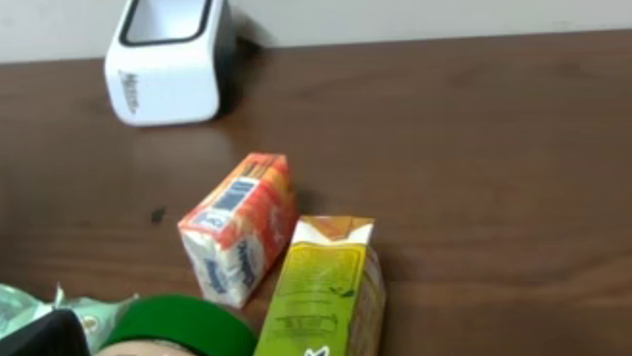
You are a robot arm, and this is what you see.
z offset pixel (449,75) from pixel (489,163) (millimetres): 114
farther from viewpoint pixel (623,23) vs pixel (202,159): pixel (623,23)
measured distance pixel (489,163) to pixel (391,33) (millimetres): 236
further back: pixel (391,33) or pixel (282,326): pixel (391,33)
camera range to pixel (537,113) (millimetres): 455
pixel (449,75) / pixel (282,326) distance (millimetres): 339
